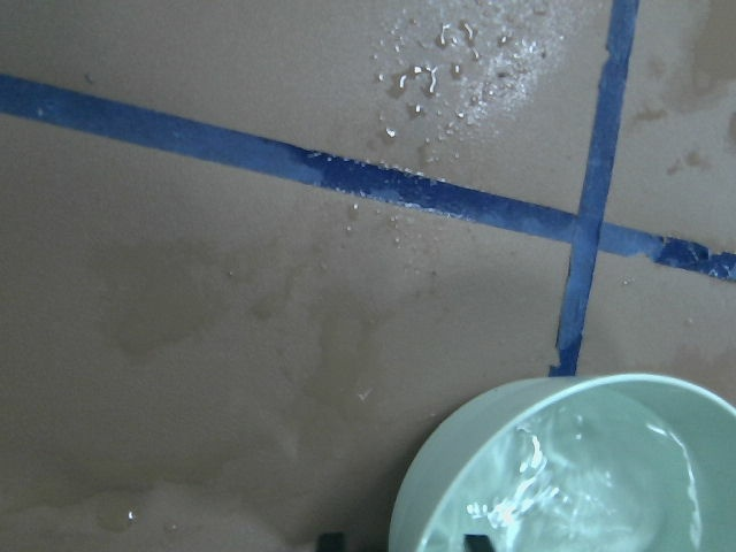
<question>What's the range from the camera to the point at (x=207, y=495), in millimetres? Return JSON.</question>
<answer>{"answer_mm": 153}</answer>
<question>What's the range from the camera to the point at (x=244, y=270), in millimetres? Return JSON.</question>
<answer>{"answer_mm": 153}</answer>
<question>What's the range from the camera to the point at (x=71, y=404), in millimetres? Return JSON.</question>
<answer>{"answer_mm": 143}</answer>
<question>What's the range from the camera to the point at (x=501, y=45), in millimetres? Return JSON.</question>
<answer>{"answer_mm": 169}</answer>
<question>What's the range from the camera to the point at (x=298, y=251), in millimetres? Return JSON.</question>
<answer>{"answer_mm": 156}</answer>
<question>What's the range from the camera to the point at (x=646, y=391), in millimetres? Return JSON.</question>
<answer>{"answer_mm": 159}</answer>
<question>depth of the point at (x=503, y=73)
Report lengths in millimetres. Return JSON.</question>
<answer>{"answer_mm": 170}</answer>
